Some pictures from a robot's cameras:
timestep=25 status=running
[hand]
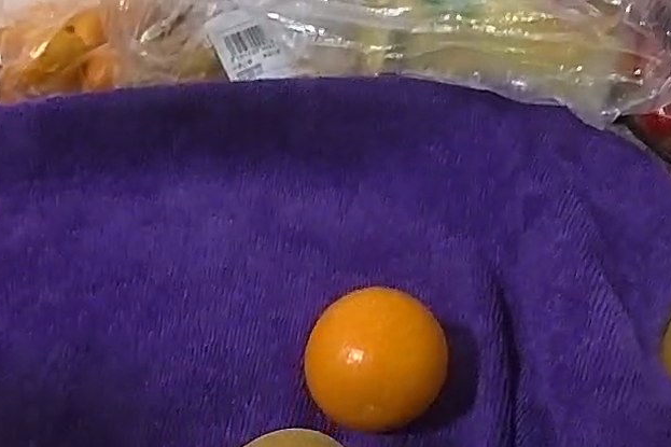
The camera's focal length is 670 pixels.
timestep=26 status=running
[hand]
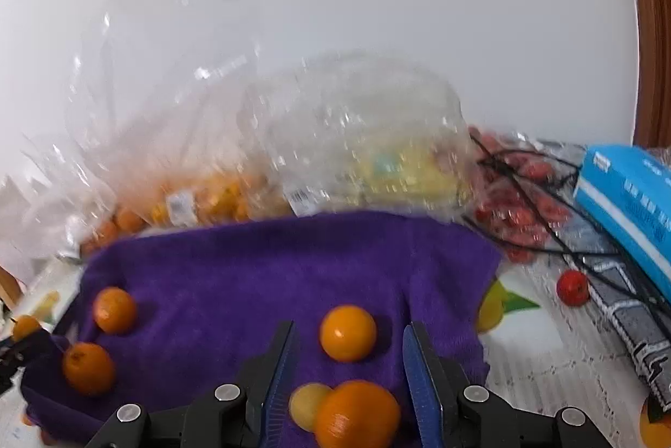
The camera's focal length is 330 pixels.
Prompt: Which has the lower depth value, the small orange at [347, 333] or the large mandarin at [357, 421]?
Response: the large mandarin

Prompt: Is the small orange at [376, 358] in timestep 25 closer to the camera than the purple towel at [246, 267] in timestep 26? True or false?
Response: true

